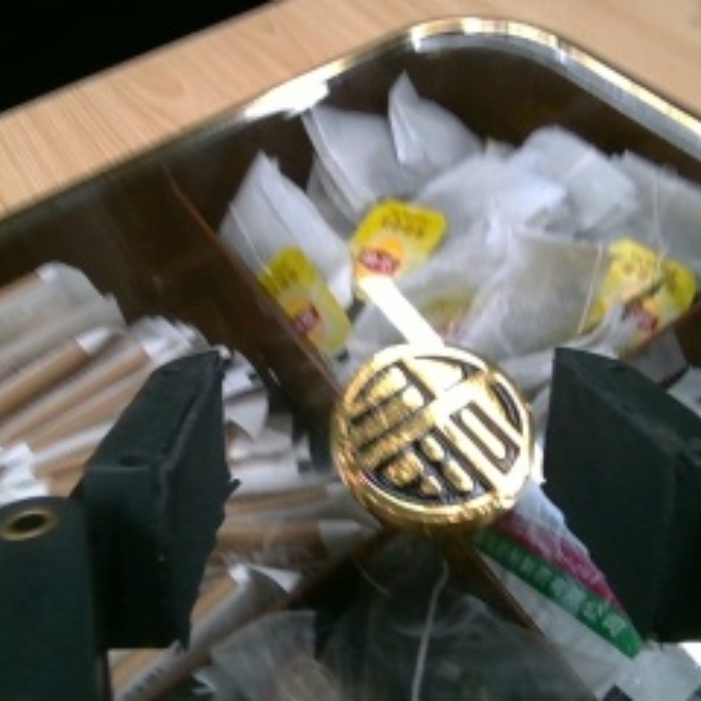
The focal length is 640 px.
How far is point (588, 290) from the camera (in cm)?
16.0
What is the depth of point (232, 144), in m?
0.192
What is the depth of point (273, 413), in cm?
15.8
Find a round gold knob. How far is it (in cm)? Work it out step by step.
Pixel: (430, 433)
Endpoints: (432, 349), (432, 530)
Apparent size = 530 - 349 = 181 px
True size: about 3.1 cm
Depth = focal length * true size / apparent size = 640 * 3.1 / 181 = 11.0 cm
